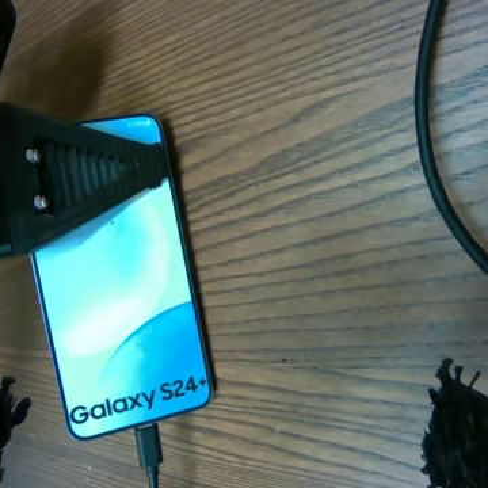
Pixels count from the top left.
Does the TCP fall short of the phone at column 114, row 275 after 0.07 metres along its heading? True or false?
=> True.
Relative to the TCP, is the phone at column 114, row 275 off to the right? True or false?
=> False.
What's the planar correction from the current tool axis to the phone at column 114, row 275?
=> Left: 0.058 metres / down: 0.041 metres.
